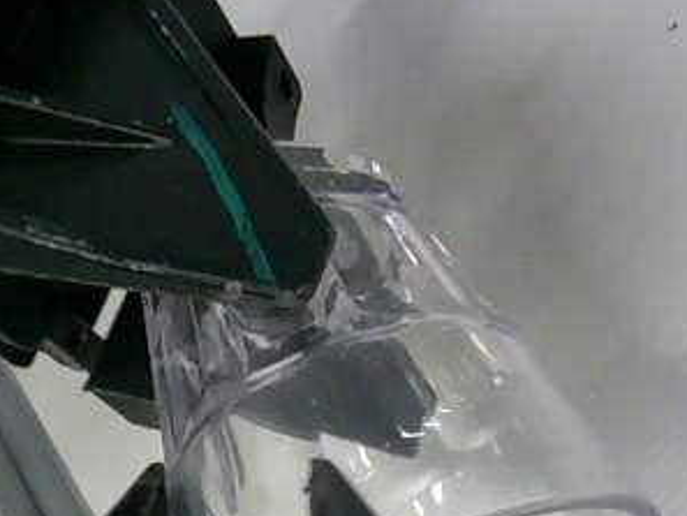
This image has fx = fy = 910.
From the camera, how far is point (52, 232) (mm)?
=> 128 millimetres.
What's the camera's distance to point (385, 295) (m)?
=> 0.120 metres.
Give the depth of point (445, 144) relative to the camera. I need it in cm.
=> 26.4 centimetres.
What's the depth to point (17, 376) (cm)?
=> 35.7 centimetres.
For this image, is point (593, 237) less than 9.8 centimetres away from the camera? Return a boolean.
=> False
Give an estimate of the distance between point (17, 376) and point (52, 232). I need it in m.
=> 0.252 metres.
